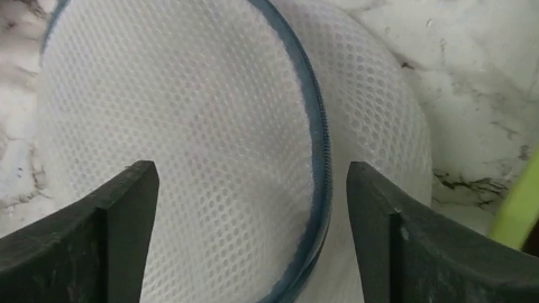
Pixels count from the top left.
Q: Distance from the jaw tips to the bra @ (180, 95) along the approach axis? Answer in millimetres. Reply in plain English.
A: About 53 millimetres, forward only.
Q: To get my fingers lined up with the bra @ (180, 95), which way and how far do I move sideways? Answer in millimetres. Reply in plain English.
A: About 31 millimetres to the left.
